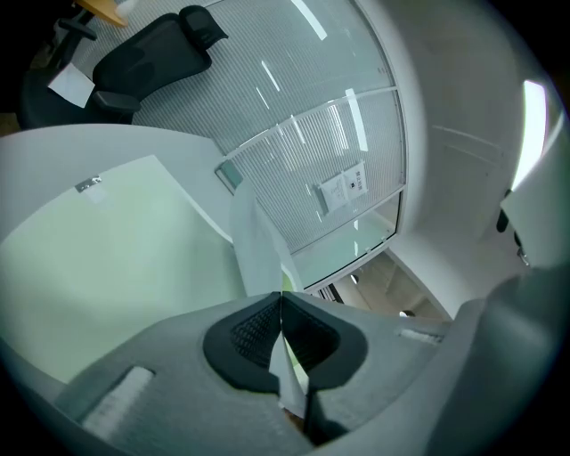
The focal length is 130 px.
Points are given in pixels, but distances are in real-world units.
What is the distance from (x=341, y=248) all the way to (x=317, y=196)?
3.164 ft

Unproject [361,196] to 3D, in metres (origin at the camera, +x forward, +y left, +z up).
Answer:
(1.199, -0.759, 0.290)

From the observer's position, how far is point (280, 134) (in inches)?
30.08

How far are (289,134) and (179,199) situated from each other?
81.4 centimetres

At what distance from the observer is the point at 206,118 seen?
0.602 m

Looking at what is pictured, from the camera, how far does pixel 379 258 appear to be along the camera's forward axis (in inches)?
158.43

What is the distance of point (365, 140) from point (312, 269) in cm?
161.7

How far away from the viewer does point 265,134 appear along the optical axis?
740 millimetres

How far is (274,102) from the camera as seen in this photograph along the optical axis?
648 mm

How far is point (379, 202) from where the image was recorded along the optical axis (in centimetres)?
129.4

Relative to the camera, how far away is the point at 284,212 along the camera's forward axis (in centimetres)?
109.0

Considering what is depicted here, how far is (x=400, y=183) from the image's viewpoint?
49.59 inches

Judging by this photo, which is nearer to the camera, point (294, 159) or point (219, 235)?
point (219, 235)

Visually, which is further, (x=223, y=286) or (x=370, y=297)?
(x=370, y=297)

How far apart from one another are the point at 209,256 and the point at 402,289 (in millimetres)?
5482

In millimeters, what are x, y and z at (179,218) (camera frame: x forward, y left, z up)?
(199, 181, 12)

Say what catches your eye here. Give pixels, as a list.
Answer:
- folder [115,258]

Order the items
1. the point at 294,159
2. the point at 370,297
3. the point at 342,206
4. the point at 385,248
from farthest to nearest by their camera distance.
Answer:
1. the point at 370,297
2. the point at 385,248
3. the point at 342,206
4. the point at 294,159
